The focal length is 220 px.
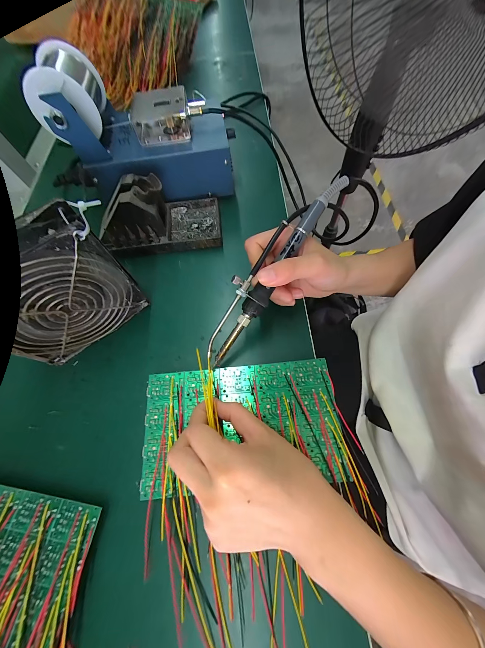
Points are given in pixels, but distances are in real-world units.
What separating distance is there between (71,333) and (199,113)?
0.298 m

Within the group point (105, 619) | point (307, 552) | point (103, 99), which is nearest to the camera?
point (307, 552)

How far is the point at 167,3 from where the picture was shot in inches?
17.79

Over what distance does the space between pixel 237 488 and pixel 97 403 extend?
0.587 feet

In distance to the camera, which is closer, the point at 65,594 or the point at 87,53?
the point at 65,594

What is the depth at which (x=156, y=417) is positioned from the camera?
8.21 inches

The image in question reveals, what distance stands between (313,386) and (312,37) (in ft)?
1.411

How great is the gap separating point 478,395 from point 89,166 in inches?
17.79

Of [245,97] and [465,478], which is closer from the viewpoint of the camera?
[465,478]

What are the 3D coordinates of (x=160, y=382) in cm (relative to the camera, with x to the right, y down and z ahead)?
(-8.1, 5.7, 22.0)

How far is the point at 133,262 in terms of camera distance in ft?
0.966

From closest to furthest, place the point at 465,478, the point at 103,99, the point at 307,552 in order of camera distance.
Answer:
the point at 307,552, the point at 465,478, the point at 103,99

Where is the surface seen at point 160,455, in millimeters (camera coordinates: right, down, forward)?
(-72, 115, 197)

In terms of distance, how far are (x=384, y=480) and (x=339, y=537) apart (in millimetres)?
214

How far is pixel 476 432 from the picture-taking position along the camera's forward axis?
0.172 meters

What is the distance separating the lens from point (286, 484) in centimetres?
14.5

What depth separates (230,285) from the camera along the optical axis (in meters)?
0.277

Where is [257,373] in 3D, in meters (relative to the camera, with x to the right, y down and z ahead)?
(0.015, 0.049, 0.221)

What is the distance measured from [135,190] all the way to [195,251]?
0.298ft

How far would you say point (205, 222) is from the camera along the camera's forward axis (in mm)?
311

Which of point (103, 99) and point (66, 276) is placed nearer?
point (66, 276)

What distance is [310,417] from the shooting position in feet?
0.668

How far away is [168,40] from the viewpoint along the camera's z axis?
1.510 feet
